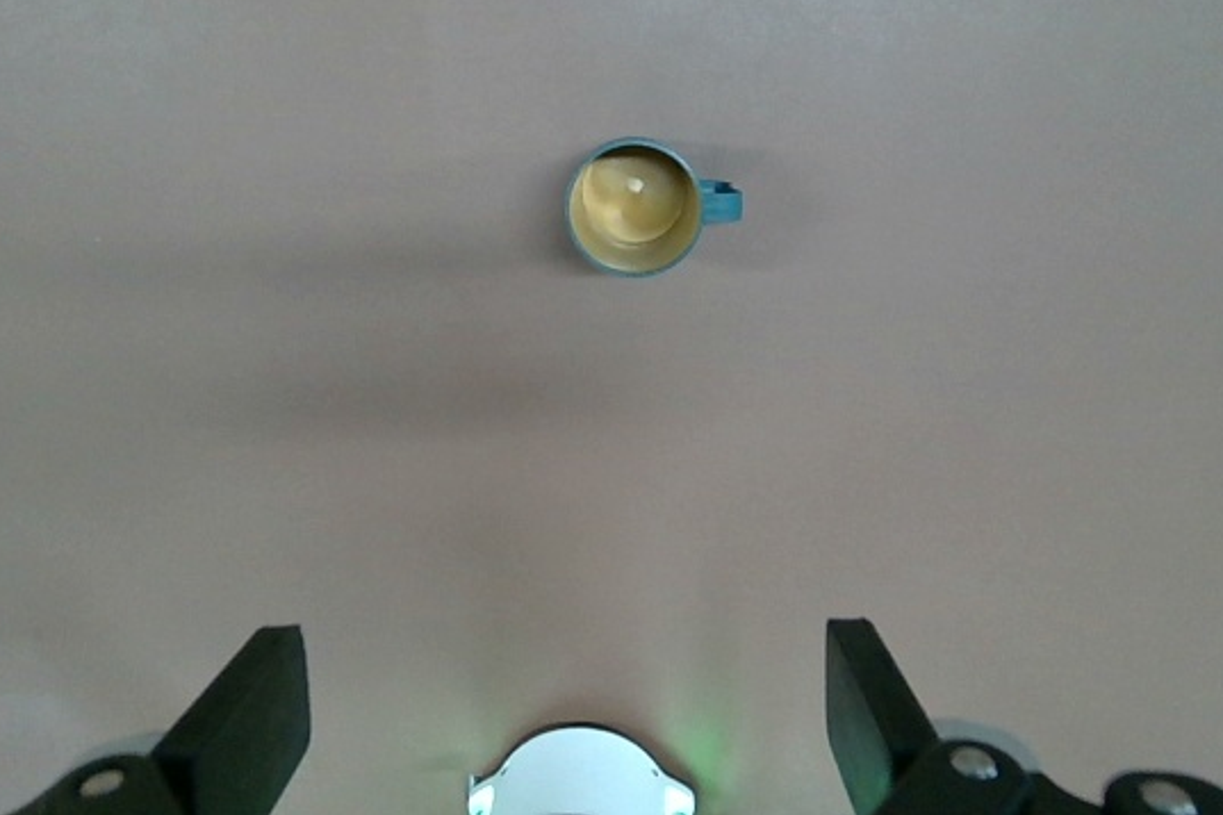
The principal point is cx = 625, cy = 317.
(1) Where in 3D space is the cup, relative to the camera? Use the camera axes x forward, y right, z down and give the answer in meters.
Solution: (0.607, 0.008, -0.077)
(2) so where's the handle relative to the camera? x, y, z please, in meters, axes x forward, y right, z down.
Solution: (0.577, 0.061, -0.081)
